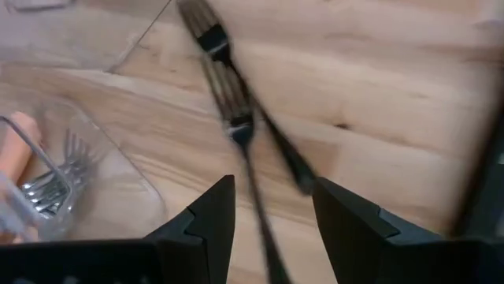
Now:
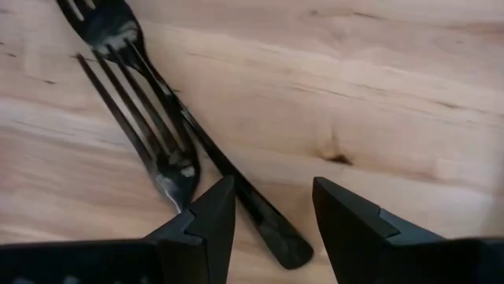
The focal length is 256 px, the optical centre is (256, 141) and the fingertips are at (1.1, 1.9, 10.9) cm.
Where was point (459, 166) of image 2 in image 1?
[422, 135]
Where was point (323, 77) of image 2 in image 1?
[335, 74]
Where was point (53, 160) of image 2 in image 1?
[168, 117]
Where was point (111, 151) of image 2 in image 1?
[202, 113]
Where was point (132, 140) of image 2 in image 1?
[216, 107]
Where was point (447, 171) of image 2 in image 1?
[413, 138]
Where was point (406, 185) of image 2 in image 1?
[385, 145]
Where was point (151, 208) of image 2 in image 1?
[222, 150]
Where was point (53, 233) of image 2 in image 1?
[165, 162]
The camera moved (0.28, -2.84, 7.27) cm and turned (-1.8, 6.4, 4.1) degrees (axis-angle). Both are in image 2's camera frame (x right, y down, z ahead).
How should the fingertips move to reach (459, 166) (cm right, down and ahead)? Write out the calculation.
Match in image 1: (422, 135)
Lens distortion: small
Corrected for the turn = (422, 135) rotated by (1.8, -6.4, -4.1) degrees = (383, 117)
Parallax in x = 383 - 459 = -76 px
Pixels from centre = 383 - 256 = 127 px
Depth = (focal length * move right - pixels from centre * move ahead) / parallax = (256 * 0.28 - 127 * 7.27) / (-76) = (71.68 - 923.29) / (-76) = -851.61 / (-76) = 11.2 cm
Right of the camera = (x - centre x) * depth / focal length = (459 - 256) * 11.2 / 256 = 8.9 cm
Down from the camera = (y - centre y) * depth / focal length = (166 - 141) * 11.2 / 256 = 1.1 cm
From the fingertips = (right, down, depth) - fingertips = (8.9, 1.1, 11.2) - (1.1, 1.9, 10.9) = (7.8, -0.8, 0.3) cm
If I closed now, would that point be between the fingertips? no
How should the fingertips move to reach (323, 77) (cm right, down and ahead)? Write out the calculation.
Match in image 1: (335, 74)
Lens distortion: small
Corrected for the turn = (335, 74) rotated by (1.8, -6.4, -4.1) degrees = (300, 63)
Parallax in x = 300 - 323 = -23 px
Pixels from centre = 300 - 256 = 44 px
Depth = (focal length * move right - pixels from centre * move ahead) / parallax = (256 * 0.28 - 44 * 7.27) / (-23) = (71.68 - 319.88) / (-23) = -248.2 / (-23) = 10.8 cm
Right of the camera = (x - centre x) * depth / focal length = (323 - 256) * 10.8 / 256 = 2.8 cm
Down from the camera = (y - centre y) * depth / focal length = (77 - 141) * 10.8 / 256 = -2.7 cm
From the fingertips = (right, down, depth) - fingertips = (2.8, -2.7, 10.8) - (1.1, 1.9, 10.9) = (1.7, -4.6, -0.1) cm
If I closed now, would that point be between the fingertips? no
